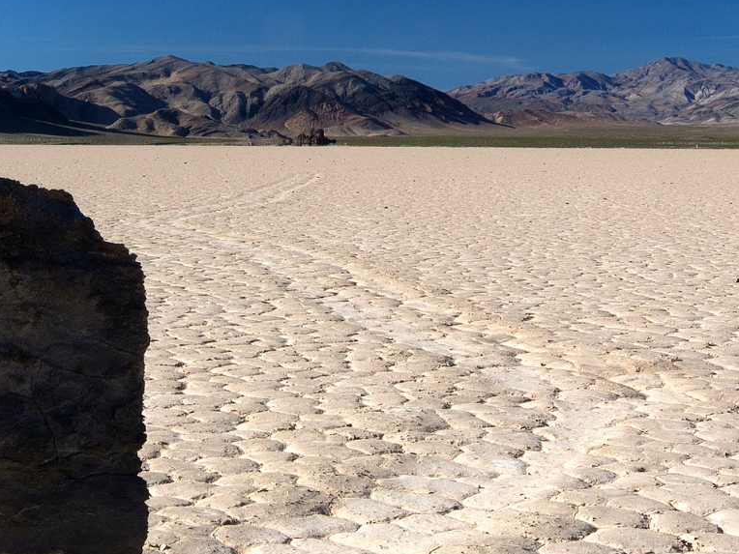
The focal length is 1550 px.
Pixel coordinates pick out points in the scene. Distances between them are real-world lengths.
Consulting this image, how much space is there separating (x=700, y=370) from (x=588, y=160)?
113 ft

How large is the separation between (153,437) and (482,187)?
1894 cm

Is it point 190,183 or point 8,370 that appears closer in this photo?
point 8,370

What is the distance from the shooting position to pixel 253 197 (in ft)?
66.1

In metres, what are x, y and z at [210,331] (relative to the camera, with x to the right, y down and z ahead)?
(-0.77, 0.26, 7.47)

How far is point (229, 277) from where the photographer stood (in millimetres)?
9995

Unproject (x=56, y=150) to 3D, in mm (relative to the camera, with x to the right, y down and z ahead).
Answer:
(-10892, -4410, 53429)

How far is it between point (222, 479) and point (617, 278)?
6013mm

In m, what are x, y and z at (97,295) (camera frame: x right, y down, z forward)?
(-0.43, 0.03, 2.43)

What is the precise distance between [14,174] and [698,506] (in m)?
25.9

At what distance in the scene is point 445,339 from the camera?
24.1 feet

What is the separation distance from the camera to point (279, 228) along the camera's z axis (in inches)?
568

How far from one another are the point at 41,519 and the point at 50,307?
34 cm

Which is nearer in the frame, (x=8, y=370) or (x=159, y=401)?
(x=8, y=370)

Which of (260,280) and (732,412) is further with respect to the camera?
(260,280)

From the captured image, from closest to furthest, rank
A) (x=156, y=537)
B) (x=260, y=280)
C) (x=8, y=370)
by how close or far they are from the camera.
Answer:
(x=8, y=370), (x=156, y=537), (x=260, y=280)

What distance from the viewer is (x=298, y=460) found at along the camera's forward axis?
15.5 feet

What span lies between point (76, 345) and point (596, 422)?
325cm

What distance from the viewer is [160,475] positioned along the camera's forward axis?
4479 millimetres

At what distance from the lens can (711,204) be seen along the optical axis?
61.9ft

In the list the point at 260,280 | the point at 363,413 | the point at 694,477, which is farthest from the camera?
the point at 260,280

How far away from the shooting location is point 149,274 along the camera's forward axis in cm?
1005

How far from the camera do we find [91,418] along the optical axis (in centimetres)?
245
